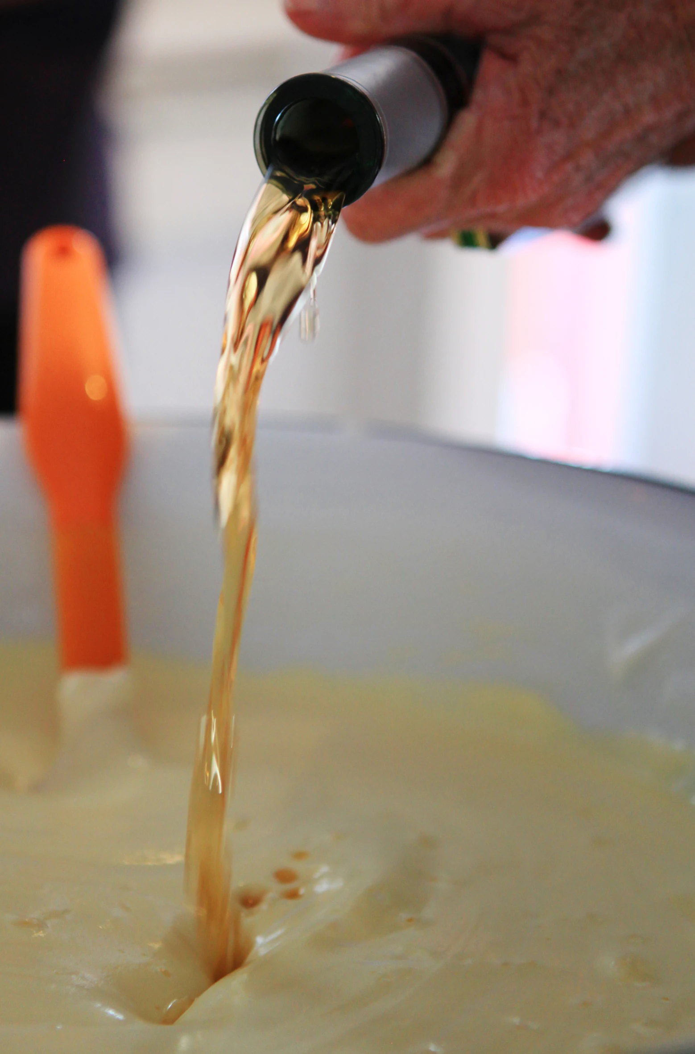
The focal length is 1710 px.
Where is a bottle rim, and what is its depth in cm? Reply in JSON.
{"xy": [350, 108], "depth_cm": 35.0}
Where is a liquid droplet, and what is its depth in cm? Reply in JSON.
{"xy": [310, 316], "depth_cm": 40.9}
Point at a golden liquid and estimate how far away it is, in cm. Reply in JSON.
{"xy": [242, 370], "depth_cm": 39.1}
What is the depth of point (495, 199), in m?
0.432
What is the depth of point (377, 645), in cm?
50.4
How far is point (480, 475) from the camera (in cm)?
49.4
